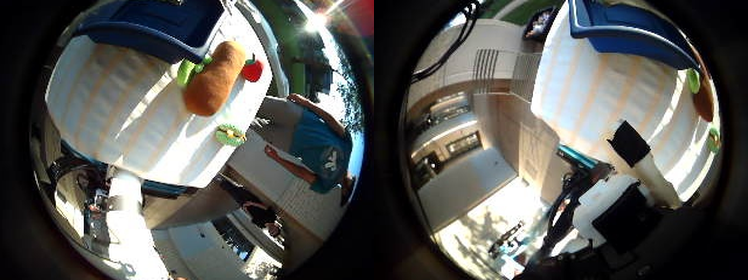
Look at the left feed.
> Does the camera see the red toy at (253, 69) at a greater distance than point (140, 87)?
Yes
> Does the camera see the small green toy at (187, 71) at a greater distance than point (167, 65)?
No
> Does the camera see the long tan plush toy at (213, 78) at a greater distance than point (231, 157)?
No
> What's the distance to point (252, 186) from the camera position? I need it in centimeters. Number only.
127.9
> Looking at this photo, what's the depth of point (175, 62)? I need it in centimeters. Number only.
13.3
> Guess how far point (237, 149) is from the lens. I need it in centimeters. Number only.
176.0
